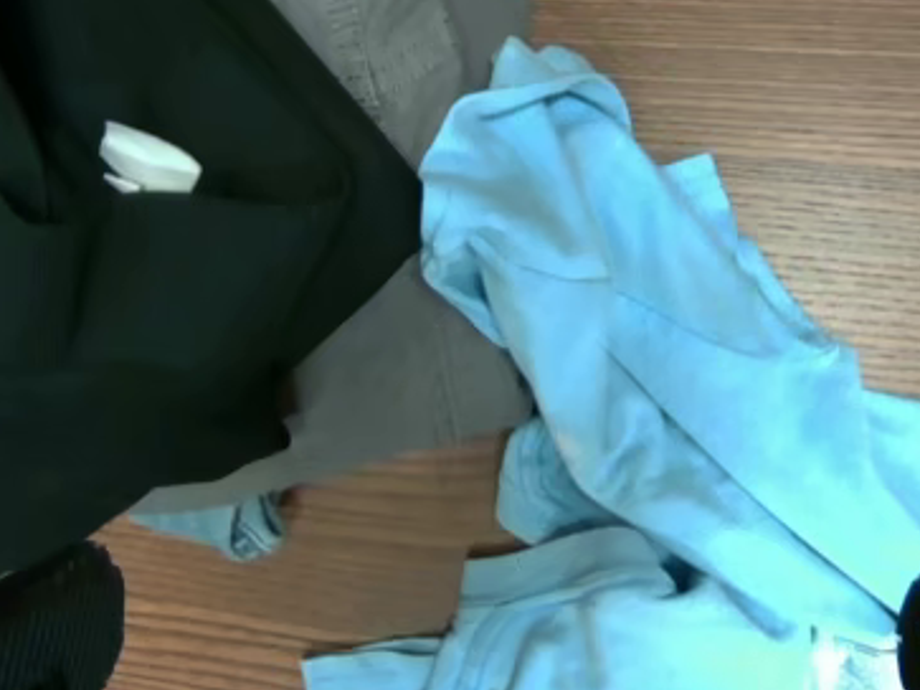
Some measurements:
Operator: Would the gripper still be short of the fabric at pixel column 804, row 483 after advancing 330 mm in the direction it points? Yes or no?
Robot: no
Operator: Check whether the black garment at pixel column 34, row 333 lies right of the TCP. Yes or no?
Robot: no
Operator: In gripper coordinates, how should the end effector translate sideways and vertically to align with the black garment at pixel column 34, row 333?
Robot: It's 14.9 cm to the left and 4.8 cm down in the gripper's frame.
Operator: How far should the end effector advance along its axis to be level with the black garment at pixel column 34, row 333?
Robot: 15.1 cm or so.
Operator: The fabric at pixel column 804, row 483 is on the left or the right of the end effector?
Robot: Confirmed: right.
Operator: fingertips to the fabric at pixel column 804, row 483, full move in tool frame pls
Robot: The TCP reaches the fabric at pixel column 804, row 483 after a tool-frame translation of 10.5 cm to the right, 12.0 cm down and 16.9 cm forward.
